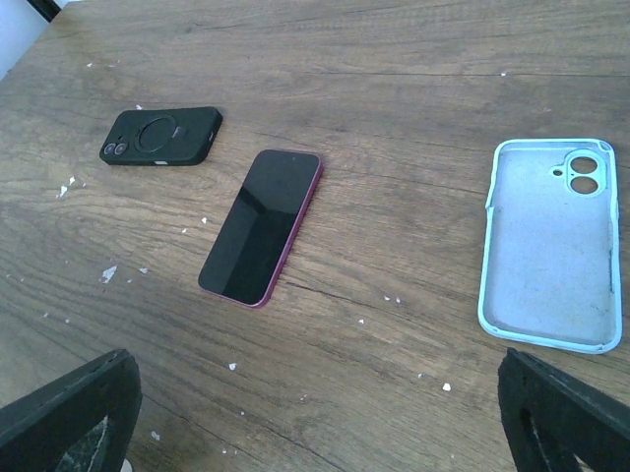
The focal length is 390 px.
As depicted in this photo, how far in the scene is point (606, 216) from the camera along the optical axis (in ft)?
0.831

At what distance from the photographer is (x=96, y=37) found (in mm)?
630

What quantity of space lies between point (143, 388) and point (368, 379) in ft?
0.607

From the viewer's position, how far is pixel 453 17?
0.388 metres

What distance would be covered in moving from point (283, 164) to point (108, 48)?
0.444 m

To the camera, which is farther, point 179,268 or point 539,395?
point 179,268

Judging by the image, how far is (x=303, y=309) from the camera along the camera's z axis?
29.7 centimetres

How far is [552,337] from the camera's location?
23.3 cm

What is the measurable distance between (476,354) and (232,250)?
0.679ft

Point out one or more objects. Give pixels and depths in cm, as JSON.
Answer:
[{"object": "bare dark phone", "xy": [262, 226], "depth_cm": 33.5}, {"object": "pale blue case", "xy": [550, 256], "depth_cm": 25.4}, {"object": "black case", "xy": [162, 136], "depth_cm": 43.2}]

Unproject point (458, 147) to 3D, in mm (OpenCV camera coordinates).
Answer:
(120, -73, 317)

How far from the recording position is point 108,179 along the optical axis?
44.8 centimetres

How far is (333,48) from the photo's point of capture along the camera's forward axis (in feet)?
1.394

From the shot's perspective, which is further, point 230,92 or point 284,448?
point 230,92

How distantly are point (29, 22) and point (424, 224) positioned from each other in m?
0.886

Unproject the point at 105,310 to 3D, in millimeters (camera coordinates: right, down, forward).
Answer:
(-196, 70, 360)

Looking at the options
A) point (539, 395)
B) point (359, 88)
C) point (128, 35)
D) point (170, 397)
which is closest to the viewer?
point (539, 395)

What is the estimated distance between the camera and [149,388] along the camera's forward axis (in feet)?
1.011
